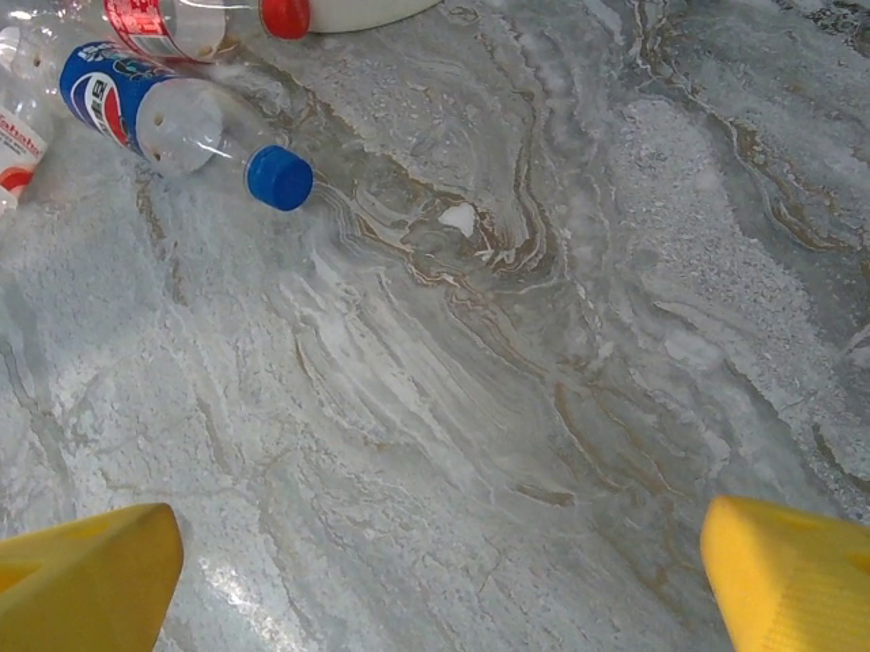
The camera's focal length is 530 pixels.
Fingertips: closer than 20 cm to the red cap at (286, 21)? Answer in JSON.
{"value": false}

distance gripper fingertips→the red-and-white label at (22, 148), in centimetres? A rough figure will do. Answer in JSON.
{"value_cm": 41}

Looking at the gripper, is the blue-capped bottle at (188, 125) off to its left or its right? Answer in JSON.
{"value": "left"}

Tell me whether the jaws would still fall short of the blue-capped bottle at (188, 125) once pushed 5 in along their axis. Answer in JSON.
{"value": true}

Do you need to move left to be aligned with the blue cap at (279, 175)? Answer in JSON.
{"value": true}

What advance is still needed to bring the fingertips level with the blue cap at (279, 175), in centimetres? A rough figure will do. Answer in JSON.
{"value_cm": 21}

